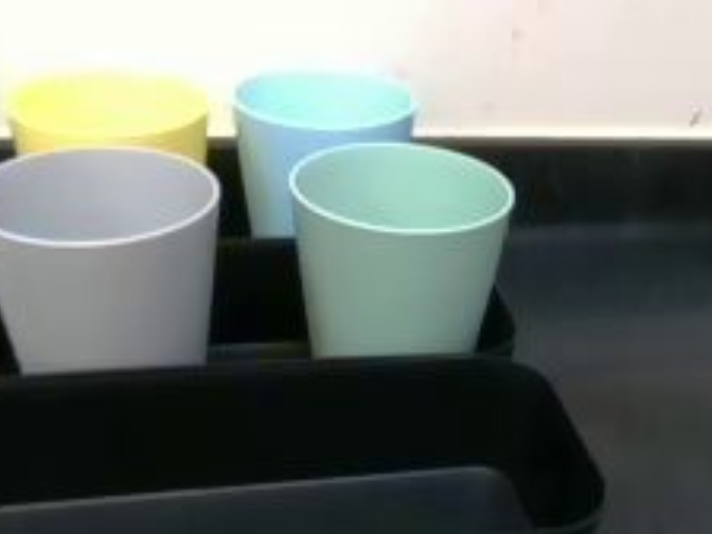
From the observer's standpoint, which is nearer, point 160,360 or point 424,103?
point 160,360

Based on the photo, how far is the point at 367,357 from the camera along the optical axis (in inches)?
13.18

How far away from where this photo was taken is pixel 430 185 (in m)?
0.381

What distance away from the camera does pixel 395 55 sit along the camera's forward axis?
1.581 ft

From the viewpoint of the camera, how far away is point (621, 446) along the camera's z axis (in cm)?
37.0

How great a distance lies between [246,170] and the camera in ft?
1.416

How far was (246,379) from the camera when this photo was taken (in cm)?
33.1

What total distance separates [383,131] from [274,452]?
0.137m

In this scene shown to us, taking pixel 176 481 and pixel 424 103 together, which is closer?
pixel 176 481

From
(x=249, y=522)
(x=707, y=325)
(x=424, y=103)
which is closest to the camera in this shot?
(x=249, y=522)

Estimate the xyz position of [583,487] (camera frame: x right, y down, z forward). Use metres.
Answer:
(0.067, 0.065, 0.295)

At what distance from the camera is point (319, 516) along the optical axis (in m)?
0.337

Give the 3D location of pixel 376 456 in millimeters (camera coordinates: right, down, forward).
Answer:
(8, 65, 351)

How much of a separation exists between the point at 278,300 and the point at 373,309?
0.085 meters

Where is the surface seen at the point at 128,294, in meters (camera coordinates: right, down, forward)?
(-0.068, 0.009, 0.326)

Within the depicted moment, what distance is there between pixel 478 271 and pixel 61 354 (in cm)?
13.5

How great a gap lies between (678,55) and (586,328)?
0.153 meters

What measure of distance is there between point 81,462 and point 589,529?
0.162m

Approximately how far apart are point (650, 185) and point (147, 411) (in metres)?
0.303

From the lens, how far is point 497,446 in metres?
0.351

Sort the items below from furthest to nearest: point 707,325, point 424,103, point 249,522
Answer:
point 424,103
point 707,325
point 249,522

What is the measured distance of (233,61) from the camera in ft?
1.548
